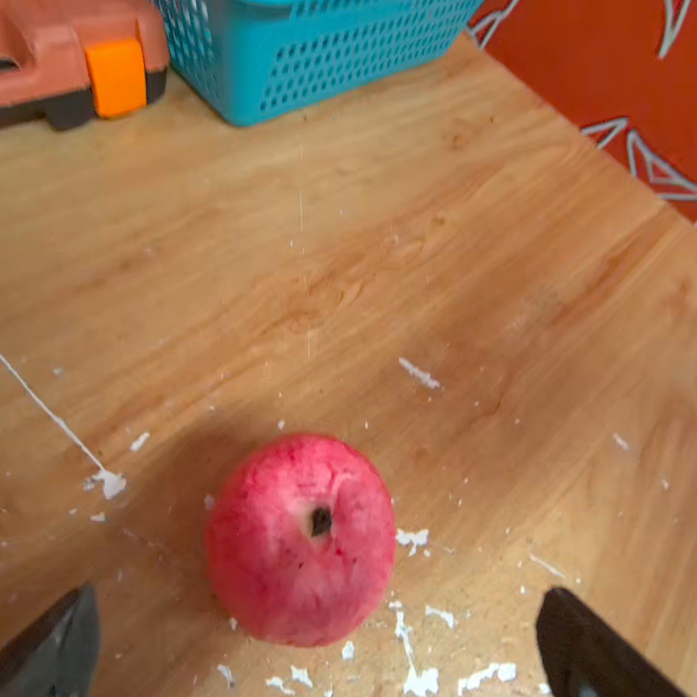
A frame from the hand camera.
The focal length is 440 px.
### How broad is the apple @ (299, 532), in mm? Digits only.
65

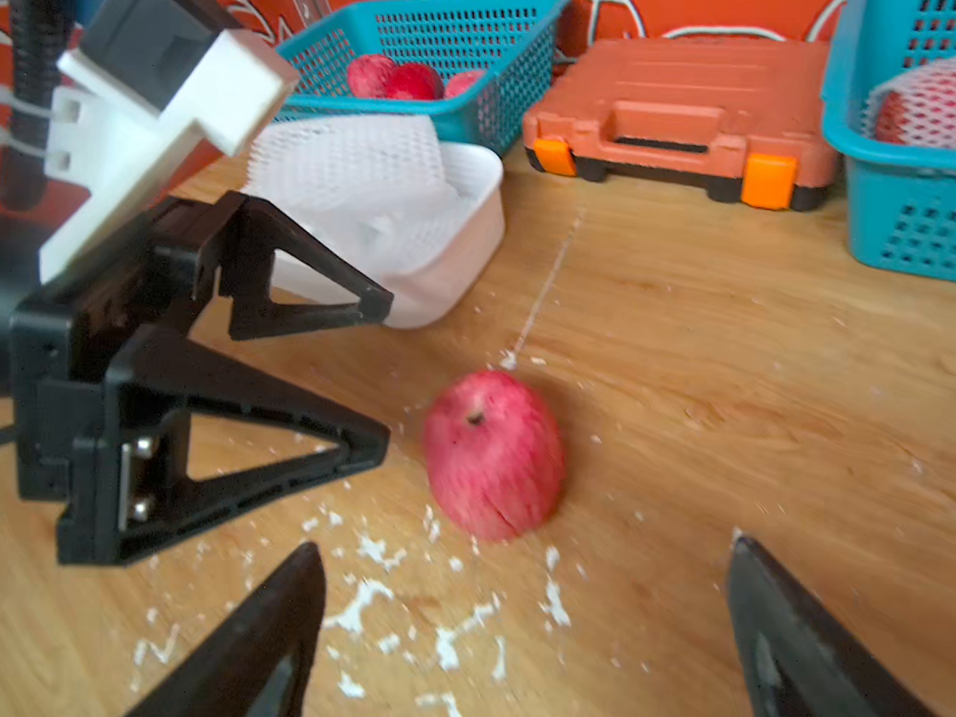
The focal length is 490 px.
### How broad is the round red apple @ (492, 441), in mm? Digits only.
67

